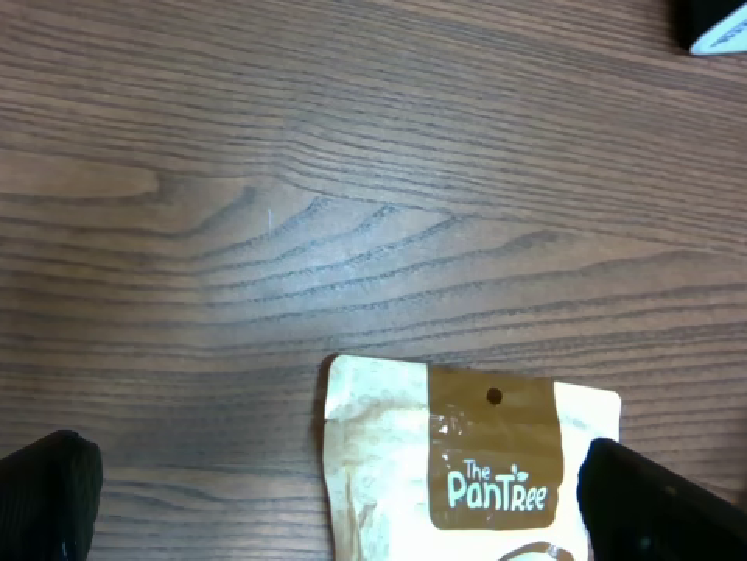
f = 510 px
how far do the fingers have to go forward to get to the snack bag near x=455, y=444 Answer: 91mm
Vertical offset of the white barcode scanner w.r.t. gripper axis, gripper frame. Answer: up: 76mm
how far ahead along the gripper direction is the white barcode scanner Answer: 191mm
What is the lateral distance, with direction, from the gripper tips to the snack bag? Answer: right: 52mm
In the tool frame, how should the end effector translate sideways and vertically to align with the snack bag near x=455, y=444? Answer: right: 52mm, then down: 83mm
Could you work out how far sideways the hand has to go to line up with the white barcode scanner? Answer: right: 188mm
